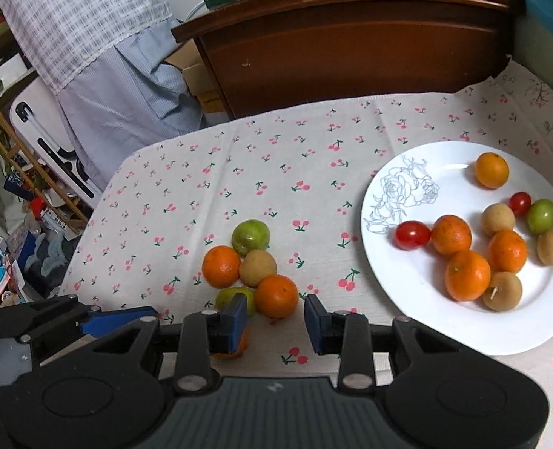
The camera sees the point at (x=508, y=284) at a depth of 5 inches.
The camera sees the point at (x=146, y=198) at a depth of 13 inches.
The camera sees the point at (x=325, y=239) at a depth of 9 inches.
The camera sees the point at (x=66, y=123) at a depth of 22 inches.
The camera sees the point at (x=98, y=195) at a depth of 32 inches.
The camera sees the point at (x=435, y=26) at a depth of 10 inches.
